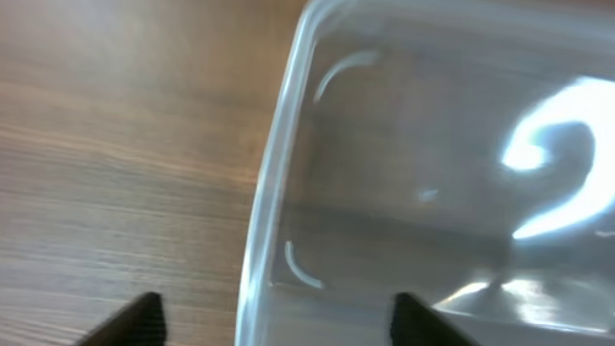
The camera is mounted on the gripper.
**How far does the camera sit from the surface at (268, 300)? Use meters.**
around 0.261 m

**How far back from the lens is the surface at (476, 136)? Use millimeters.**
around 237 mm

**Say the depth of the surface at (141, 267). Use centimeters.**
around 24.8 cm

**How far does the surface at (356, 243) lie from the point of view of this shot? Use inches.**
around 9.9 in

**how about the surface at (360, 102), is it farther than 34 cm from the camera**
no

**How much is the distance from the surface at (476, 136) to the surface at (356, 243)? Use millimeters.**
around 95 mm

